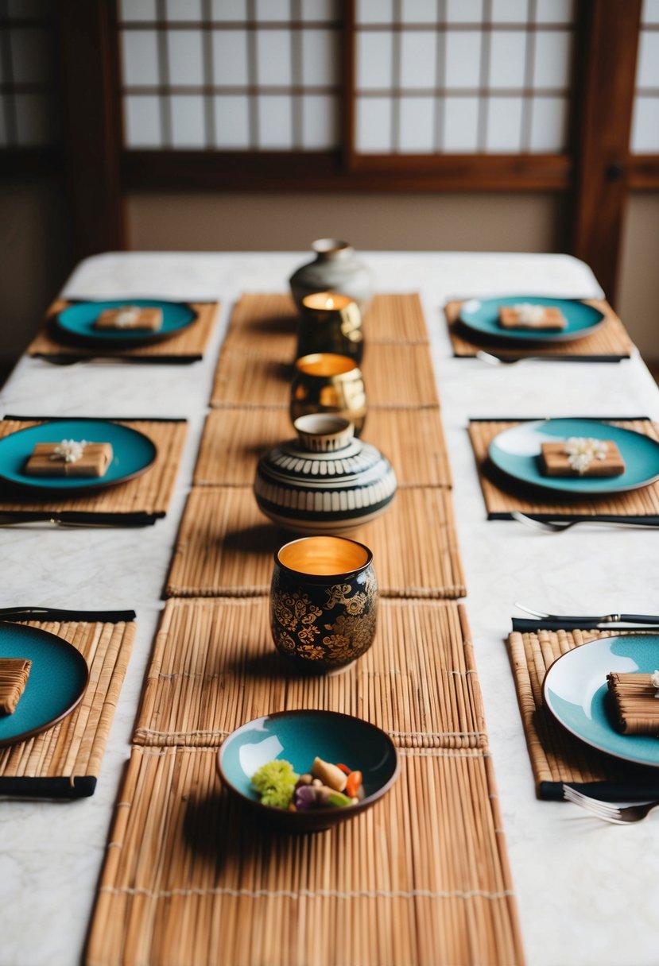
**Question:** Could you check if the point at <427, 721> is closer to the camera than 9 feet? (Y/N)
**Answer:** Y

**Question:** How far off is the glass candle holder @ <323, 602> from whoever took this picture? [feet]
**Answer:** about 4.4 feet

**Question:** Find the depth of the bamboo table runner @ <256, 680>. [feet]
**Answer:** about 4.5 feet

**Question:** Which sits in front relative to the camera, the point at <552, 514> or the point at <319, 554>?
**Answer:** the point at <319, 554>

**Question:** depth of the point at <110, 466> relative to the teal ceramic bowl @ <300, 755>, how much more
[feet]
**Answer:** about 1.7 feet

**Question:** Give me the direct distance from the bamboo table runner @ <256, 680> to the teal ceramic bowl @ <300, 755>. [feet]
**Answer:** about 0.5 feet

**Question:** How far from the glass candle holder @ <323, 602> is the point at <110, 466>? [feet]
**Answer:** about 1.6 feet

